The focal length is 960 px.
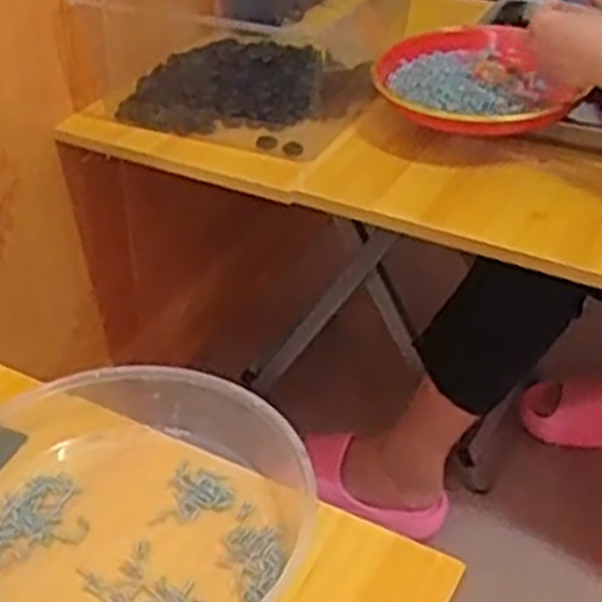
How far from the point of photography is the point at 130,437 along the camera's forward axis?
655mm

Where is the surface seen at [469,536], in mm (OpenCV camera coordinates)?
(198, 276, 1159)

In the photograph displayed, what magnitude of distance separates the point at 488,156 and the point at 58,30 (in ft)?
1.576

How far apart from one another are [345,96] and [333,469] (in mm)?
478

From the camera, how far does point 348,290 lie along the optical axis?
4.179 feet

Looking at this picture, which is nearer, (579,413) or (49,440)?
(49,440)

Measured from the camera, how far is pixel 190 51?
1170 millimetres

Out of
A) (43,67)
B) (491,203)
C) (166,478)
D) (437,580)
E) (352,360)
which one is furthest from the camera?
(352,360)

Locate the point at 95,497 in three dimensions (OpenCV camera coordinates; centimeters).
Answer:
(-13.1, 12.5, 61.3)

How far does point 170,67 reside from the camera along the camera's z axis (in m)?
1.129

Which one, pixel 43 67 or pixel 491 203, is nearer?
pixel 491 203

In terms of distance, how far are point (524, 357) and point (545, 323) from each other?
0.066m

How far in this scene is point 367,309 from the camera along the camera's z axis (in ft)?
4.177

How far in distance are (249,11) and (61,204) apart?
390 millimetres

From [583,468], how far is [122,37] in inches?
33.22

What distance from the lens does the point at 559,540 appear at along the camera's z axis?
138.3 centimetres

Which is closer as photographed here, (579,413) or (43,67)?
(43,67)

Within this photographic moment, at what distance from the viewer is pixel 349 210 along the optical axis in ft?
3.016

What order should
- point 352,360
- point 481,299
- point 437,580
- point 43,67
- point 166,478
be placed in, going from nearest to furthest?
point 437,580 < point 166,478 < point 43,67 < point 481,299 < point 352,360

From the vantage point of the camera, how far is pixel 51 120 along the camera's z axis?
3.434 feet

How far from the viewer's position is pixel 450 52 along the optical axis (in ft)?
3.562

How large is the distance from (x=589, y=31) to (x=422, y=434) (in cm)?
51.6

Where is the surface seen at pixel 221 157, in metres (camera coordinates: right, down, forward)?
(-0.083, -0.149, 0.988)
